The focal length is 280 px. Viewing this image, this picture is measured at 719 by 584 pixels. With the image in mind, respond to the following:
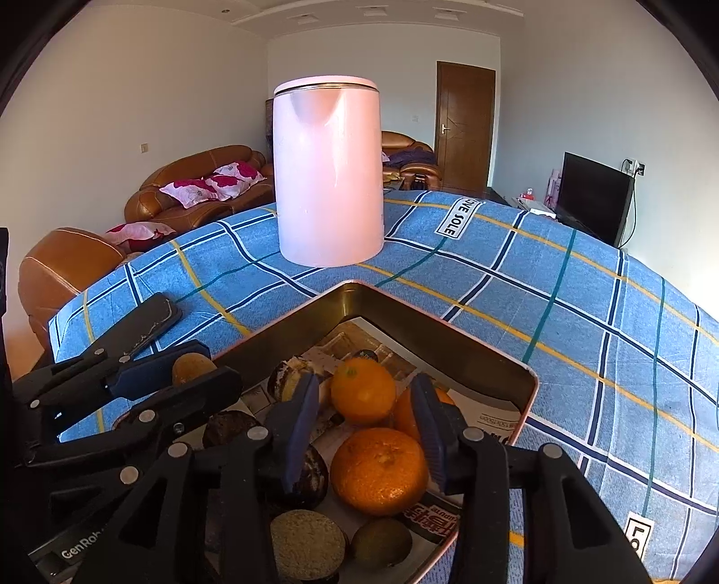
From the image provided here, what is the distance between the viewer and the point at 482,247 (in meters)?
0.312

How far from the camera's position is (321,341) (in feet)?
0.693

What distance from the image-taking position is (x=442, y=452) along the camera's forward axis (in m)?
0.072

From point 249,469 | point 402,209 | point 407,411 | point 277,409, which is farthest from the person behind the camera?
point 402,209

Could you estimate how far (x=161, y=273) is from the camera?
0.903 ft

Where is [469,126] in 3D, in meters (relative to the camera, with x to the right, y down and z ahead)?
(1.585, -2.713, 3.223)

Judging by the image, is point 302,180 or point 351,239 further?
point 351,239

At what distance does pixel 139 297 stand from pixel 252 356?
222 millimetres

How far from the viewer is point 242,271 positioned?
0.308 meters

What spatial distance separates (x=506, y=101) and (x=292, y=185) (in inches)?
161.56

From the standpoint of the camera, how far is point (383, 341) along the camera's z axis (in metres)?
0.208

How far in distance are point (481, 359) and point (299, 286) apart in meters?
0.193

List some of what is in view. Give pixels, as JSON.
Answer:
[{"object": "orange", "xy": [362, 395]}]

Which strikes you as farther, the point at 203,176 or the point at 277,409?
the point at 203,176

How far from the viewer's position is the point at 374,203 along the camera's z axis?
301 mm

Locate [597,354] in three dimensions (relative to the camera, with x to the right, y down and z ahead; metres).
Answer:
(0.223, 0.043, 0.188)

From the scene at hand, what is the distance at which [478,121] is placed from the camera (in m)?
3.135

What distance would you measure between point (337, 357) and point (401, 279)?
125mm
